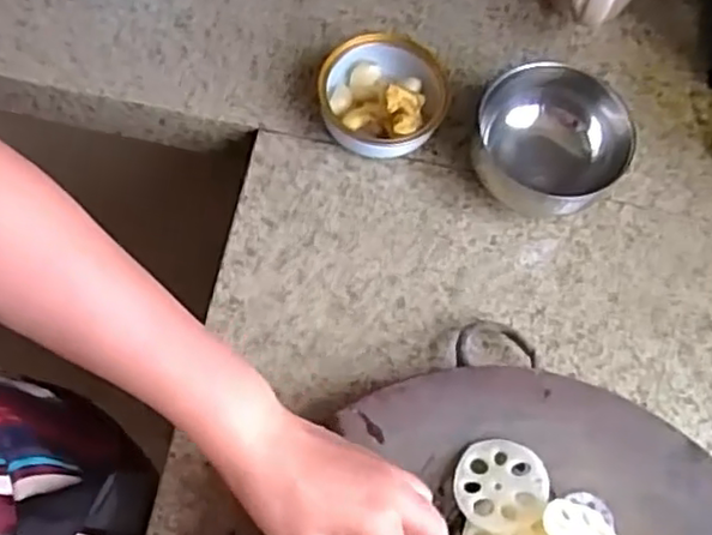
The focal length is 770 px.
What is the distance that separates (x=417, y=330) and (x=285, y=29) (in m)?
0.28

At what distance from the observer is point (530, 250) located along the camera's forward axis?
604 millimetres

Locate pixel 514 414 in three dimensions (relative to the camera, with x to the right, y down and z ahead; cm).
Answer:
(10.0, 9.5, 50.8)

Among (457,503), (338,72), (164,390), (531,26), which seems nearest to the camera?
(164,390)

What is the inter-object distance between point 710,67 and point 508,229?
24.8cm

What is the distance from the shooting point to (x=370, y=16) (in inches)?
26.40

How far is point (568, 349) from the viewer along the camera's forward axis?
0.57 m

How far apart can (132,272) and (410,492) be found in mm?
189

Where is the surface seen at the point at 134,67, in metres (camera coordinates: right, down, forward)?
(-0.185, -0.165, 0.624)

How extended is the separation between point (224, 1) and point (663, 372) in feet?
1.51

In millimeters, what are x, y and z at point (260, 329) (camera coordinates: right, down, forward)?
(-71, 45, 551)

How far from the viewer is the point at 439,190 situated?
614mm

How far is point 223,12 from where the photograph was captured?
0.66 m

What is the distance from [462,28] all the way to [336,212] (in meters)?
0.21

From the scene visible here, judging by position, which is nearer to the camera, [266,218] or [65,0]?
[266,218]

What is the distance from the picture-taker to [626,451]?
509mm

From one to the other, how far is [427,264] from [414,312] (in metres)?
0.04

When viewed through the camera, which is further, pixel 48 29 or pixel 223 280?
pixel 48 29

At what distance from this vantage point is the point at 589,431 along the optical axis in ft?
1.68

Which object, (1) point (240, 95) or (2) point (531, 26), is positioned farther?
(2) point (531, 26)

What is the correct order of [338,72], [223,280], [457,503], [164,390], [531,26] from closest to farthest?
[164,390]
[457,503]
[223,280]
[338,72]
[531,26]

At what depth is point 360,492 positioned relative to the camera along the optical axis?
39.3 centimetres

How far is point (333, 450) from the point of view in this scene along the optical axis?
15.78 inches
